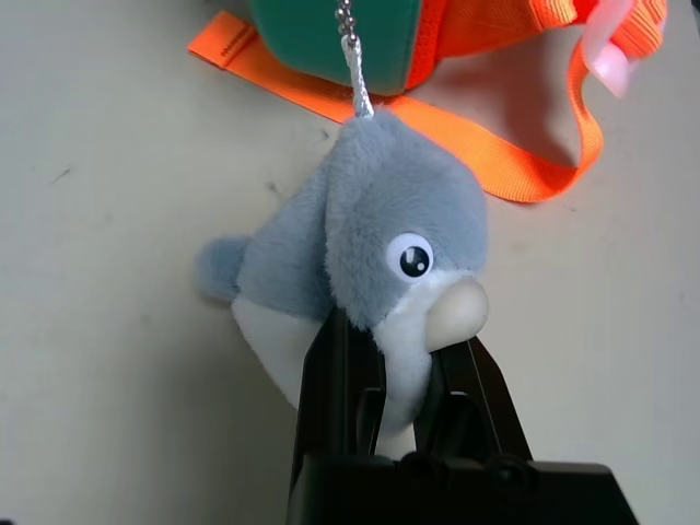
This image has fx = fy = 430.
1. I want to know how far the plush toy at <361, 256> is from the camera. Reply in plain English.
The depth is 10.2 cm.
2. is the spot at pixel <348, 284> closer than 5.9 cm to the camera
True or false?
false
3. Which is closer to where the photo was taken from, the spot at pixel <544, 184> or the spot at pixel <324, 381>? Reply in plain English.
The spot at pixel <324, 381> is nearer the lens.
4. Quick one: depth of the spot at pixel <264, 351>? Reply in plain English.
The camera is 13.7 cm from the spot at pixel <264, 351>.
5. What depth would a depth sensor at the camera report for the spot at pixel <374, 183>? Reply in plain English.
That's 10.9 cm.
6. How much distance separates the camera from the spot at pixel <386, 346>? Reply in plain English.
9.9 cm.
